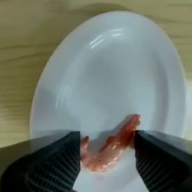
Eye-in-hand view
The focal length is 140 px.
Report the depth value at the spot at [10, 77].

approx. 12.1 cm

i need the depth for the white plate located at [114, 58]

approx. 11.8 cm

What's the range from the camera to the spot at [181, 121]?

approx. 11.4 cm

how far is the white plate located at [114, 58] from the spot at [178, 142] in real life

approx. 8.4 cm

